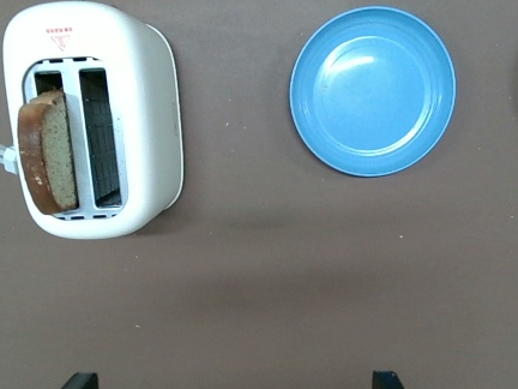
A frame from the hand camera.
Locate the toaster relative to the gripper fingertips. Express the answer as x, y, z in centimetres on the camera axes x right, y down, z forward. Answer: (-15.3, -20.2, 24.9)
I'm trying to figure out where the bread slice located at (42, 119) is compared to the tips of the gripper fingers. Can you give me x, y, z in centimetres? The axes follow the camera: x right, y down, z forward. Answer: (-17.6, -13.4, 22.1)
